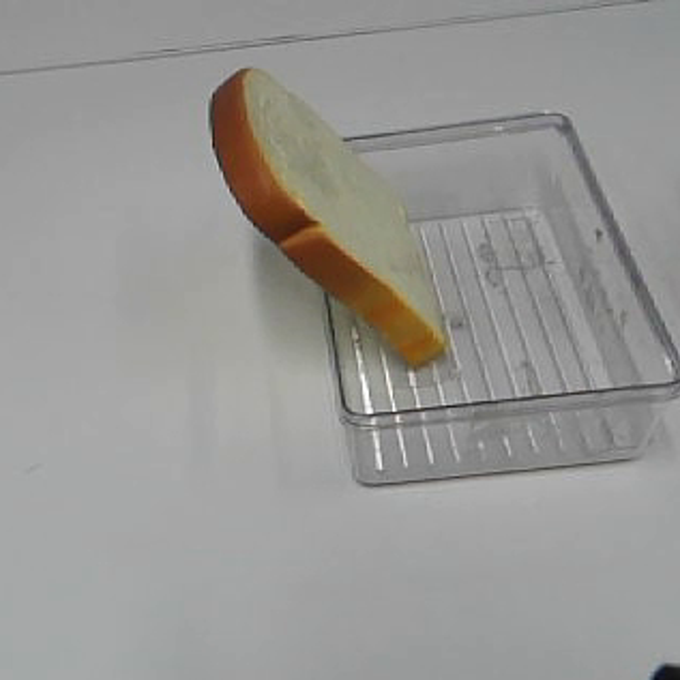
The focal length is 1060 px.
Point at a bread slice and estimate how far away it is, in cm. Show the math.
Position in the image: (301, 183)
Endpoints: (213, 99), (442, 322)
Size in pixels = √((442 − 213)² + (322 − 99)²) = 320 px
True size ≈ 14.2 cm
Depth = focal length × true size ÷ size in pixels = 1060 × 14.2 ÷ 320 = 47.0 cm
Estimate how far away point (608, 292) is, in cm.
47.3
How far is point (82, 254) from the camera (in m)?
0.566
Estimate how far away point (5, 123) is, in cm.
65.5
